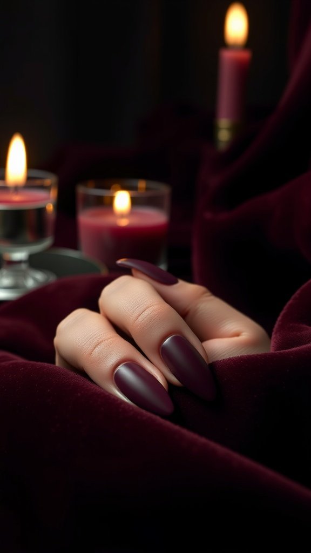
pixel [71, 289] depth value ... 52 cm
